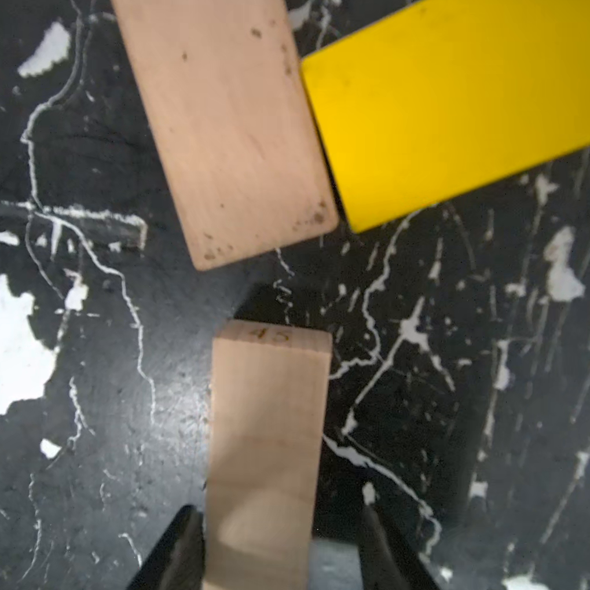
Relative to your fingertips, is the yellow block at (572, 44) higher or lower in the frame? higher
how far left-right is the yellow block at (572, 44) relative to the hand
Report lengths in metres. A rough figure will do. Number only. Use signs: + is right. 0.04
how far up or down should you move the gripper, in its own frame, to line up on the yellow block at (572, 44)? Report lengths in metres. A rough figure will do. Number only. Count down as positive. -0.09
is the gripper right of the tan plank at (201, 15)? yes
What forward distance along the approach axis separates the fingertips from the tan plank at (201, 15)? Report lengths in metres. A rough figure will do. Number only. 0.02
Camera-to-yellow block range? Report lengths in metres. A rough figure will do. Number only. 0.06
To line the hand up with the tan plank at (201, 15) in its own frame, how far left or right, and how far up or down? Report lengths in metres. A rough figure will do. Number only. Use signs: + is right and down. -0.02, -0.10
